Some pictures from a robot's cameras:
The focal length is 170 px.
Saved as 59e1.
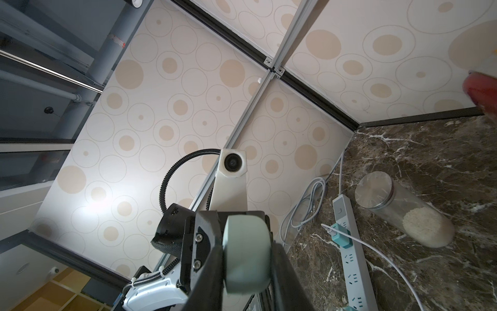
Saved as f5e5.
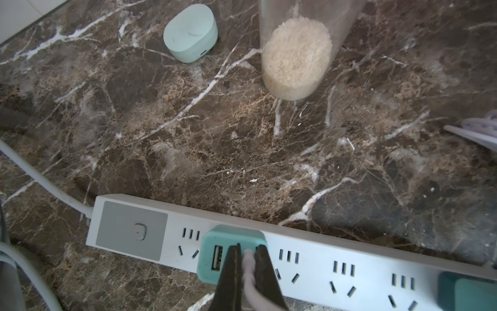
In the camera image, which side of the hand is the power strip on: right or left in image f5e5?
right
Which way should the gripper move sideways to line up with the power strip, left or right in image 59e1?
right
